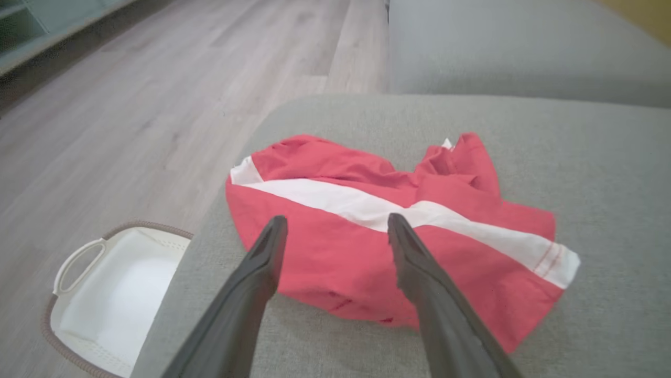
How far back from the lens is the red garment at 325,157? Approximately 229mm.
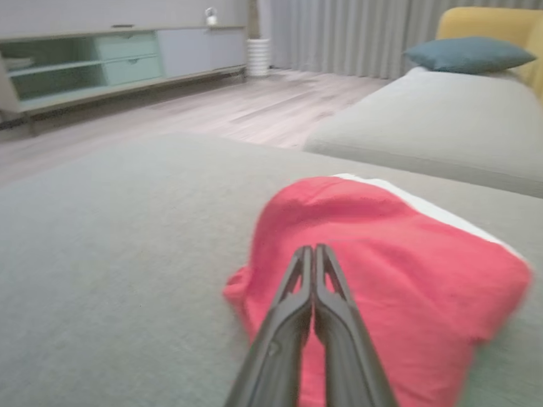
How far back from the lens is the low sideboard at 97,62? Approximately 2080mm.
